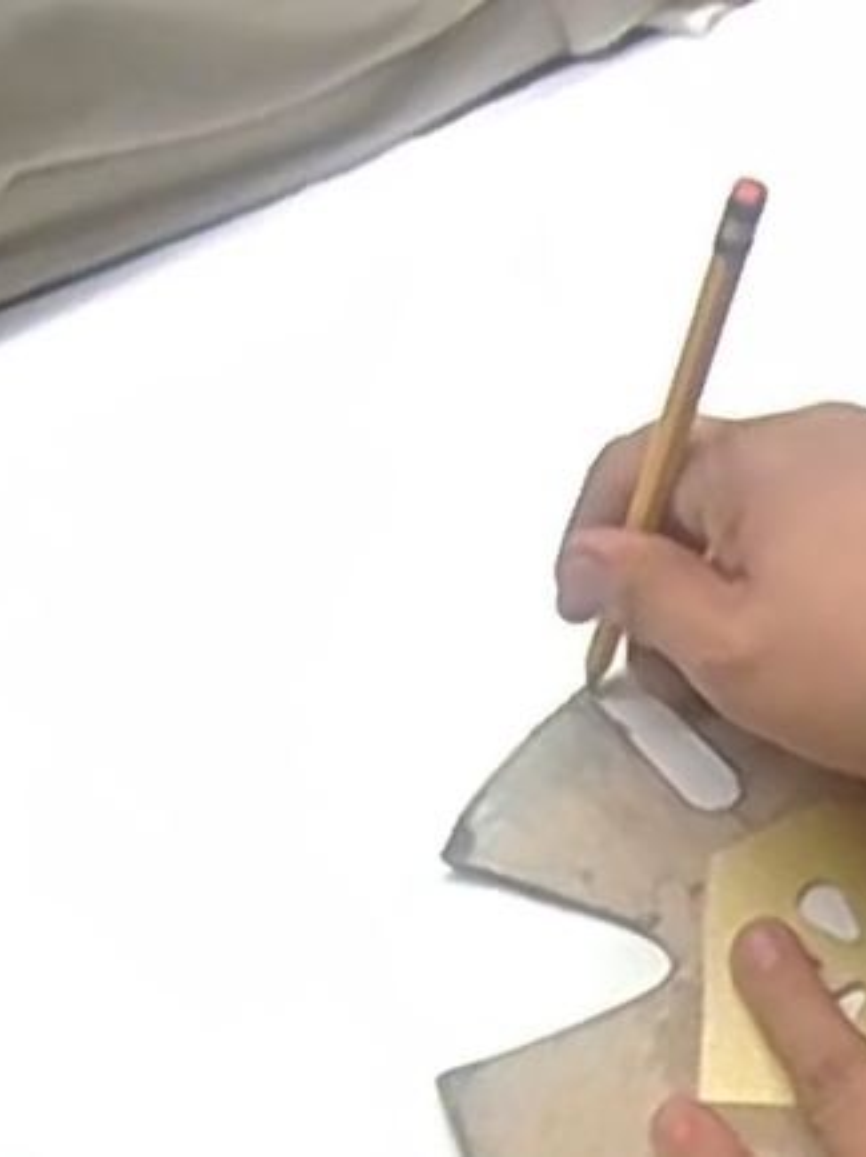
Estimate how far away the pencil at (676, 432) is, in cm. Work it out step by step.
Opposite edges: (754, 178), (589, 689)
Real size across the view ≈ 11.4 cm
Apparent size = √((754 - 589)² + (689 - 178)²) = 537 px
Focal length ≈ 1910 px
Depth = focal length × real size / apparent size = 1910 × 11.4 / 537 = 40.5 cm
